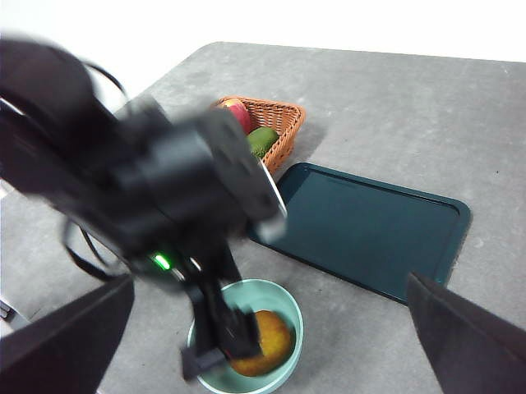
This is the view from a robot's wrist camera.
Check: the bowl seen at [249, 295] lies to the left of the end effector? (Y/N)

Y

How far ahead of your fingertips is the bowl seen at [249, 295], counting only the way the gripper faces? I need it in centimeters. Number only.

24.2

